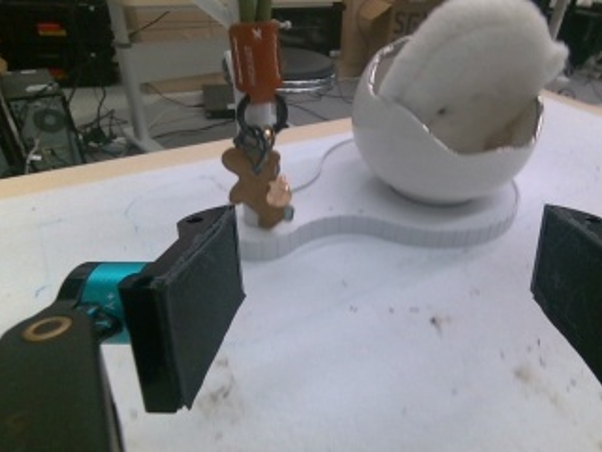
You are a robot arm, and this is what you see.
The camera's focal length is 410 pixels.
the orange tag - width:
0.023 metres
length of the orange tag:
0.039 metres
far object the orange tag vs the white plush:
the white plush
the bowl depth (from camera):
0.267 metres
